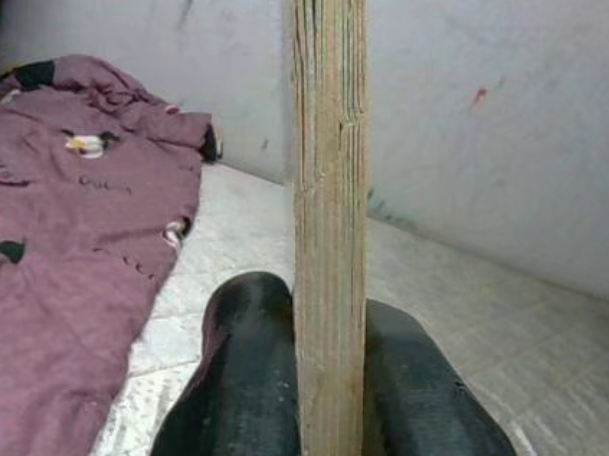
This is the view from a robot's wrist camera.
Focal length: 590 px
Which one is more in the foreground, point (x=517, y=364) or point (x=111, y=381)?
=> Point (x=111, y=381)
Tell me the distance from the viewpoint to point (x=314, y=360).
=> Approx. 2.7 inches
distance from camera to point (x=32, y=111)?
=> Approx. 46.4 inches
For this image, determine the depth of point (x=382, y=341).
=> Approx. 2.8 inches
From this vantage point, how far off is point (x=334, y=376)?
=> Approx. 2.7 inches
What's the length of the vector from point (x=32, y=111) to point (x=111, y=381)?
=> Approx. 30.4 inches
